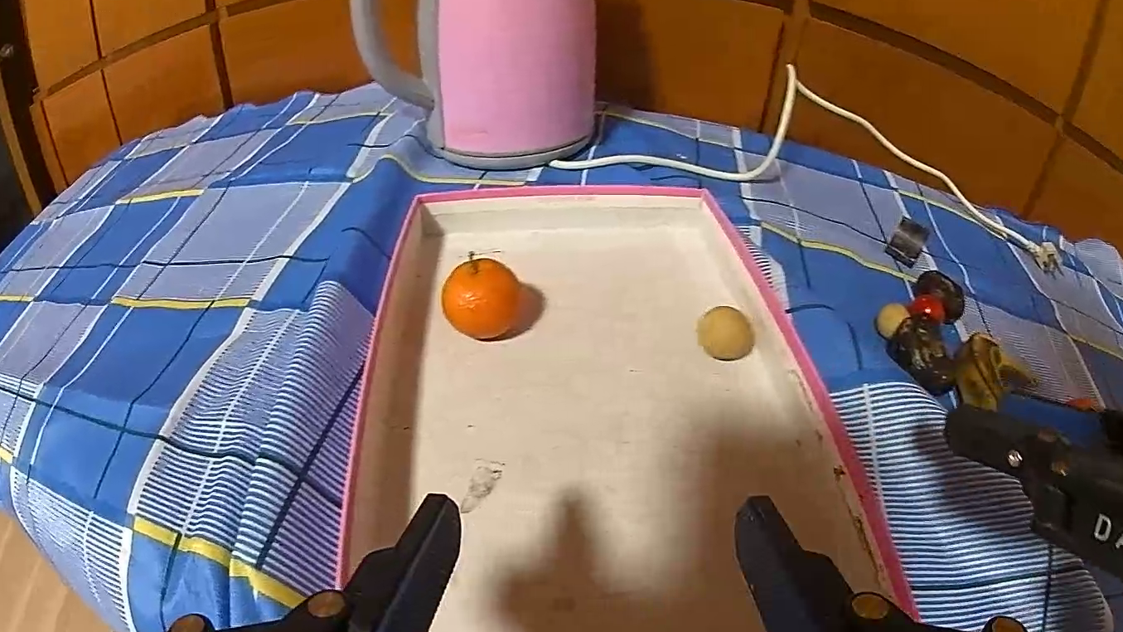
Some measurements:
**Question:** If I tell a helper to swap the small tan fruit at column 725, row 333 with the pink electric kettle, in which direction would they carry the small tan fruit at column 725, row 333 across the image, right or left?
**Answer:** left

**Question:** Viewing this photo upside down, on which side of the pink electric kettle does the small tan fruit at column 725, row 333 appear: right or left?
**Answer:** left

